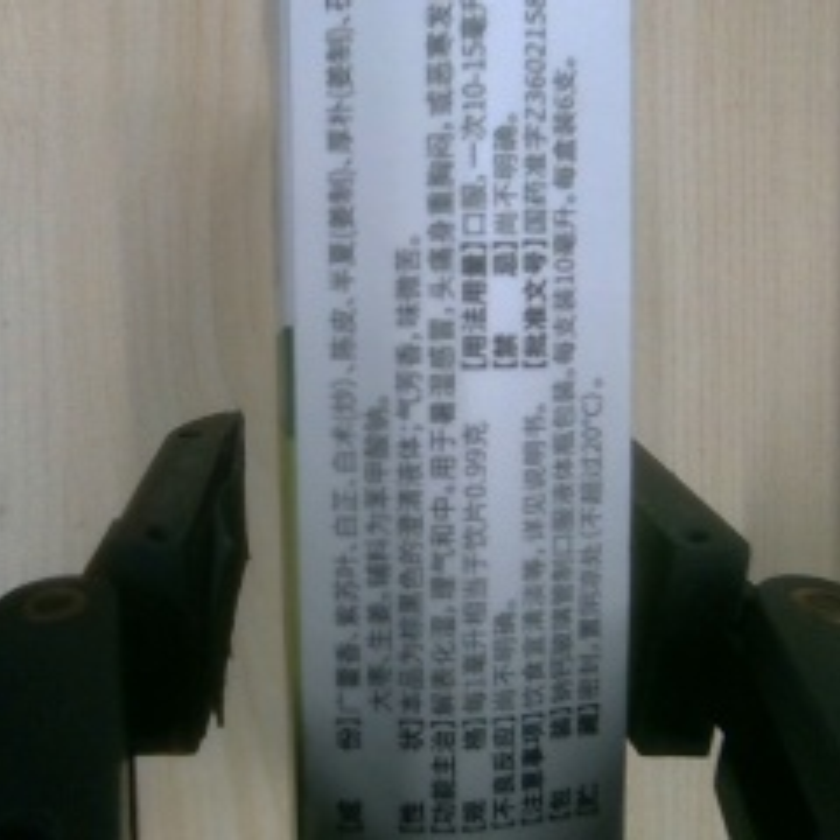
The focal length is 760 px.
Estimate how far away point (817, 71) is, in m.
0.149
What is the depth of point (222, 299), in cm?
15.2
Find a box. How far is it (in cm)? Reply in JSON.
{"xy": [456, 404], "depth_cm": 5.9}
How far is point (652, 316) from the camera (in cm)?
15.4
